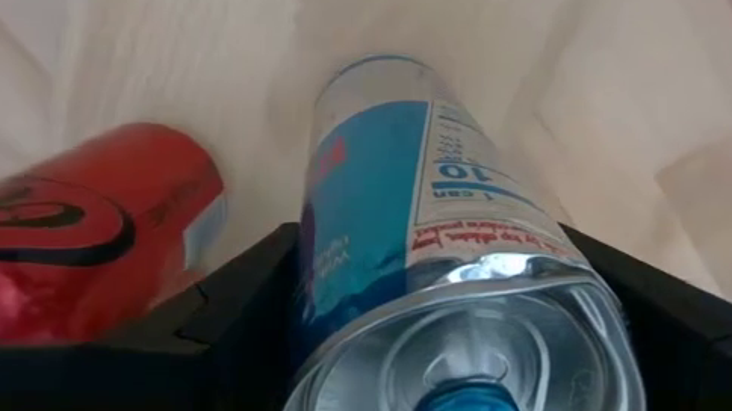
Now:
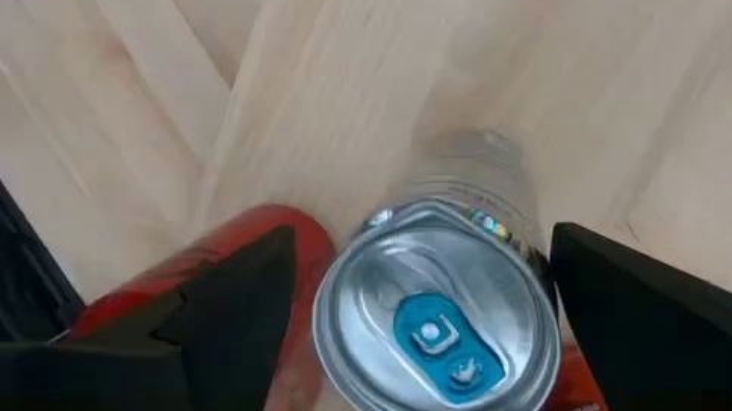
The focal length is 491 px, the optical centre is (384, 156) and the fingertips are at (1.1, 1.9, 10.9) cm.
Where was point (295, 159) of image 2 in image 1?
[158, 70]
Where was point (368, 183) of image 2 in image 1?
[244, 100]
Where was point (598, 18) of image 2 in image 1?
out of view
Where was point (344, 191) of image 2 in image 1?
[218, 108]
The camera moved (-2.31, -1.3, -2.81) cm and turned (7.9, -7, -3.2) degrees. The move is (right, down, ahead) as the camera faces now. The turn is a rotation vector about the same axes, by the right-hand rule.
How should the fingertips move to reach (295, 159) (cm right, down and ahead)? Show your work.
Match in image 1: (158, 70)
Lens distortion: small
Without the rotation = (158, 70) rotated by (-7.9, 7, 3.2) degrees = (233, 131)
Parallax in x = 233 - 295 = -62 px
Pixels from centre = 233 - 384 = -151 px
Depth = (focal length * move right - pixels from centre * move ahead) / parallax = (491 * (-2.31) - (-151) * (-2.81)) / (-62) = (-1134.21 - 424.31) / (-62) = -1558.52 / (-62) = 25.1 cm
Right of the camera = (x - centre x) * depth / focal length = (295 - 384) * 25.1 / 491 = -4.5 cm
Down from the camera = (y - centre y) * depth / focal length = (159 - 156) * 25.1 / 491 = 0.2 cm
From the fingertips = (right, down, depth) - fingertips = (-4.5, 0.2, 25.1) - (1.1, 1.9, 10.9) = (-5.6, -1.7, 14.2) cm
Between the fingers? no
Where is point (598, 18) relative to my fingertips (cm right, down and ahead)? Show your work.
Match in image 1: out of view, so can't triangulate
Estimated depth: about 20.7 cm
Right of the camera = (x - centre x) * depth / focal length = (598 - 384) * 20.7 / 491 = 9.0 cm
Down from the camera = (y - centre y) * depth / focal length = (18 - 156) * 20.7 / 491 = -5.8 cm
From the fingertips = (right, down, depth) - fingertips = (9.0, -5.8, 20.7) - (1.1, 1.9, 10.9) = (7.9, -7.7, 9.8) cm
Between the fingers? no
